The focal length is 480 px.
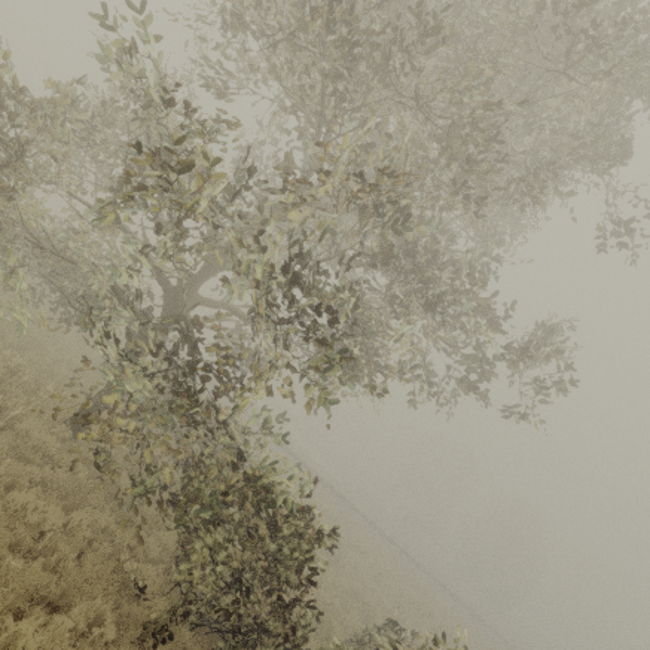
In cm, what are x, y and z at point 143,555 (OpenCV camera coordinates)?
(-371, 474, 1025)

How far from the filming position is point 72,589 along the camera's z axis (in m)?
7.70

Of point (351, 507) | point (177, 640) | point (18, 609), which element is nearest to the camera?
point (18, 609)

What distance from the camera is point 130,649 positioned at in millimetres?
7616

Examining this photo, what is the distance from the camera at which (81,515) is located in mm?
8979

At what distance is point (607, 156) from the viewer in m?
9.93

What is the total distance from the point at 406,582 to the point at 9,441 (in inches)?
1065

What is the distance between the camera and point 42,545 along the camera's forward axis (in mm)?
8277

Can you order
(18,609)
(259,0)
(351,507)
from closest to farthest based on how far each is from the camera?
(18,609)
(259,0)
(351,507)

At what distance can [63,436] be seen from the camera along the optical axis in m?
11.3

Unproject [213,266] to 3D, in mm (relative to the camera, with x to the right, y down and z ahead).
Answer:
(-2934, -1578, 12817)

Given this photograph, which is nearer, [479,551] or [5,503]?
[5,503]

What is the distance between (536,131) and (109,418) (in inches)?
395

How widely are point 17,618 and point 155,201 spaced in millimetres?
6072

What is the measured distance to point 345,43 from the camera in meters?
6.59

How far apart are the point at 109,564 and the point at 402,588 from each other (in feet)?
83.9

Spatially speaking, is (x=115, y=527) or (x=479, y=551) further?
(x=479, y=551)

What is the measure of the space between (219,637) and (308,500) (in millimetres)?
20605

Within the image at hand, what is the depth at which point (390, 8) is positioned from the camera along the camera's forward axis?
8850 millimetres

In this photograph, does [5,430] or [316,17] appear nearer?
[316,17]

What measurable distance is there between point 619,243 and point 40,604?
40.9 feet

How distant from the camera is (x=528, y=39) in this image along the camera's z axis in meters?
9.10
